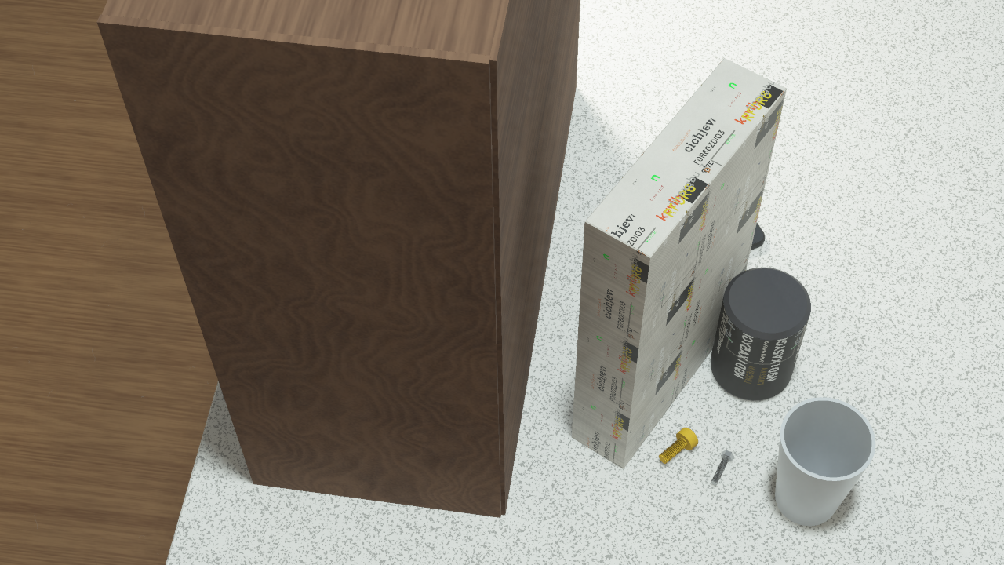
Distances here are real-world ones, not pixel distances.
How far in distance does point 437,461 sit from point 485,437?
0.064 m

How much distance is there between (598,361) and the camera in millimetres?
1142

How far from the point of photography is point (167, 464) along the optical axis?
6.533 ft

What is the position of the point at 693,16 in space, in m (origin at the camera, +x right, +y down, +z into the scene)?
(0.208, -0.288, 1.562)

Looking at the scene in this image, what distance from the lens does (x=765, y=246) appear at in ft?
4.552

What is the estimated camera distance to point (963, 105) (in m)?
1.486

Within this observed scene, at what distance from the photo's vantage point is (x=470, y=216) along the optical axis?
88.2 centimetres

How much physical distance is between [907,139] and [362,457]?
66.4 centimetres

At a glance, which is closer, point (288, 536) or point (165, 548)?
point (288, 536)

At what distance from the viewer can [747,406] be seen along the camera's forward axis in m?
1.287

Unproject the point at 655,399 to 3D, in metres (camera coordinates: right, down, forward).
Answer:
(0.130, 0.099, 1.222)

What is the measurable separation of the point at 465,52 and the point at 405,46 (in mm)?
33

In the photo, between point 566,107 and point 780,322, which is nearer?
point 780,322

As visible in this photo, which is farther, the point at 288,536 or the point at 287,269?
the point at 288,536

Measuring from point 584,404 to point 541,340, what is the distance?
133mm

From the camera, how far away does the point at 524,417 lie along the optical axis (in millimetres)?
1283

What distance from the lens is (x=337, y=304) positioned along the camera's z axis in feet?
3.240
